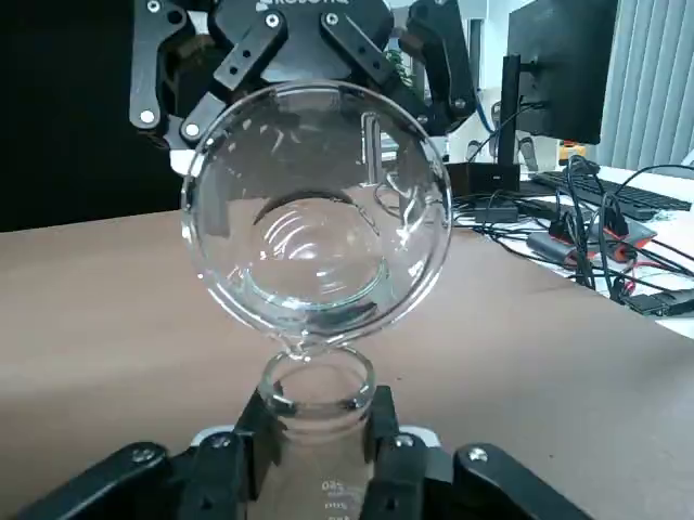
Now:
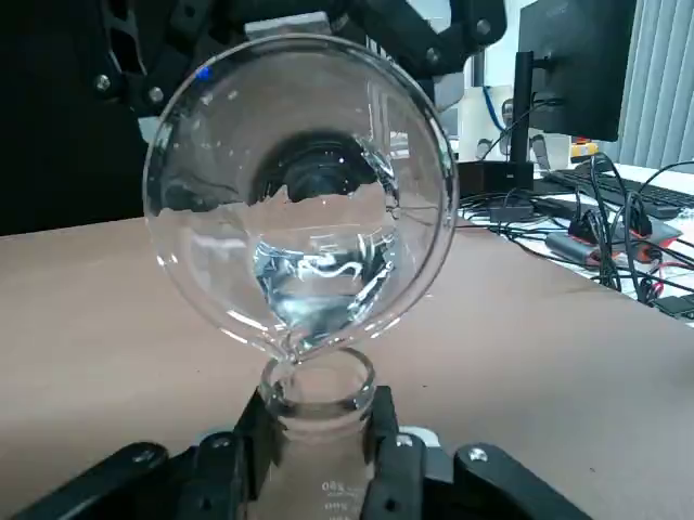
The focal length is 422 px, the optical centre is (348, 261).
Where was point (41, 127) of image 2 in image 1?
[33, 124]
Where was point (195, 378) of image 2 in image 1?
[181, 371]
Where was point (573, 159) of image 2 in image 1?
[560, 162]
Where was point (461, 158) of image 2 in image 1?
[451, 160]
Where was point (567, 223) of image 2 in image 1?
[548, 224]
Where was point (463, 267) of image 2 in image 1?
[446, 265]
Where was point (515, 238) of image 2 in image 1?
[498, 238]
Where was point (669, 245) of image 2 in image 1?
[644, 245]
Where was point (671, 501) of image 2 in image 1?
[622, 482]
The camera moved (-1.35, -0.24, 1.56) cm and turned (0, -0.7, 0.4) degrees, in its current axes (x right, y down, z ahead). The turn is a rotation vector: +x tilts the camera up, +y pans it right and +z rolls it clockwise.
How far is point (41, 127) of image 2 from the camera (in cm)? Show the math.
In image 1: (33, 124)
Lens distortion: small
Corrected for the turn = (33, 124) rotated by (0, 0.7, -0.4) degrees = (40, 127)
Parallax in x = 40 - 41 = -1 px, too small to triangulate
Estimated depth ≈ 104.3 cm
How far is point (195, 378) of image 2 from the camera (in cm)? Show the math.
In image 1: (181, 371)
Lens distortion: small
Corrected for the turn = (181, 371) rotated by (0, 0.7, -0.4) degrees = (188, 372)
Parallax in x = 188 - 195 = -7 px, too small to triangulate
Estimated depth ≈ 42.3 cm
